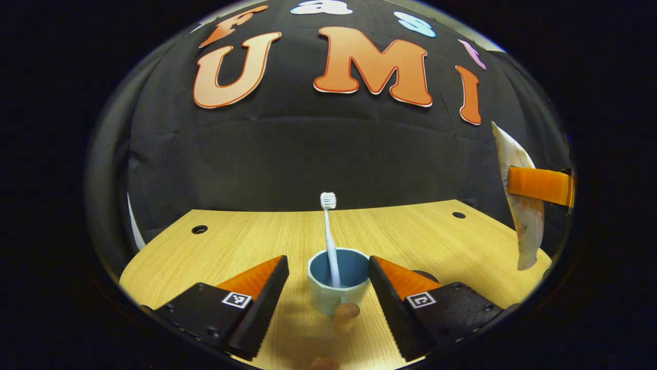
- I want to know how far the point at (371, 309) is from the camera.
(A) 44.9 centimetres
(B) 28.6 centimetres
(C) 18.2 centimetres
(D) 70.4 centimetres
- (C)
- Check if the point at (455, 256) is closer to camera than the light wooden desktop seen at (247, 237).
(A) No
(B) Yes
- (B)
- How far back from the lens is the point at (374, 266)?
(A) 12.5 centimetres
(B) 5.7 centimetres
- (A)
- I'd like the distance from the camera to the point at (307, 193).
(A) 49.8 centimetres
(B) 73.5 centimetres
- (A)
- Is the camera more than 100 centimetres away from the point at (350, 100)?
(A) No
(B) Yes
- (A)
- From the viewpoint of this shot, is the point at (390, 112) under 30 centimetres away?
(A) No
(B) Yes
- (A)
